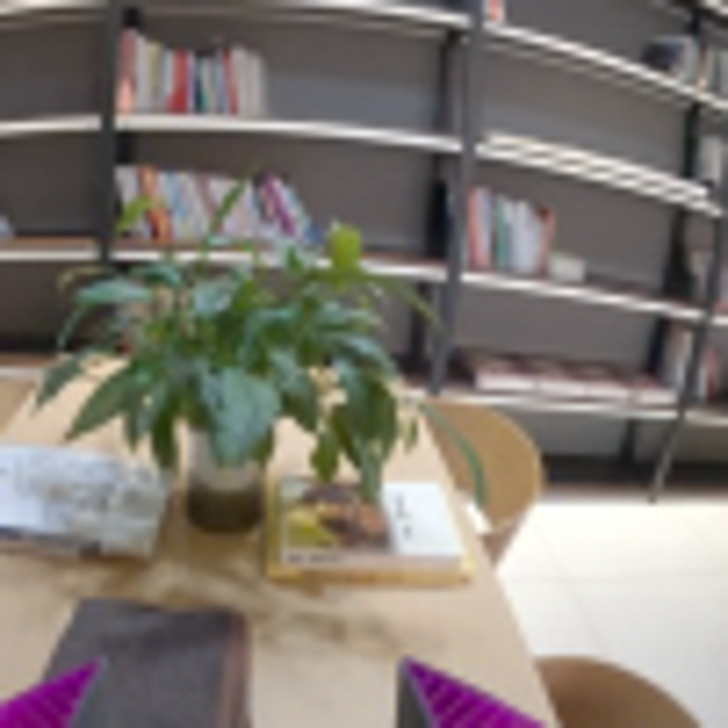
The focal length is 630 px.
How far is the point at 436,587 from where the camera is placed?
0.670 m

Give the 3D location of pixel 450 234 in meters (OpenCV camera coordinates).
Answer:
(0.278, -0.404, 1.930)

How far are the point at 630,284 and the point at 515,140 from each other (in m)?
0.809

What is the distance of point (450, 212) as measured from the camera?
211.2cm

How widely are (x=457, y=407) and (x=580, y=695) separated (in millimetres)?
664

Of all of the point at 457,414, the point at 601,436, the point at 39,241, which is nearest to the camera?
the point at 457,414

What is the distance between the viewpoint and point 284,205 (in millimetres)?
1941

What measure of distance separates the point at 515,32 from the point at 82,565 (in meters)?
1.816

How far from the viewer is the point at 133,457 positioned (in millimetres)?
845

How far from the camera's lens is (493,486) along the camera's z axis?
1.121 meters

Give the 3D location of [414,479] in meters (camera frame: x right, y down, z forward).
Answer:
(0.074, 0.160, 0.884)

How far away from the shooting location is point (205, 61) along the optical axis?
176.8 centimetres

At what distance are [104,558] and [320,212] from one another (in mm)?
1698

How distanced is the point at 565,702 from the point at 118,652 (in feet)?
1.585

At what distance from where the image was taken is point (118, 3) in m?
1.520

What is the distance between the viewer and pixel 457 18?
1670 mm

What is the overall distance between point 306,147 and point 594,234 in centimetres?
113.0

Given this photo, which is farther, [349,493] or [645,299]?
[645,299]

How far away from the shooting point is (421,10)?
165.6 cm

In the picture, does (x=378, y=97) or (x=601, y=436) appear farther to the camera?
(x=601, y=436)

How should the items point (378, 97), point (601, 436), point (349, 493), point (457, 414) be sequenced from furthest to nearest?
1. point (601, 436)
2. point (378, 97)
3. point (457, 414)
4. point (349, 493)

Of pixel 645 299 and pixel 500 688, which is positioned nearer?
pixel 500 688

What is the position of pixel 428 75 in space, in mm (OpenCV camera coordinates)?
(257, -988, 2007)
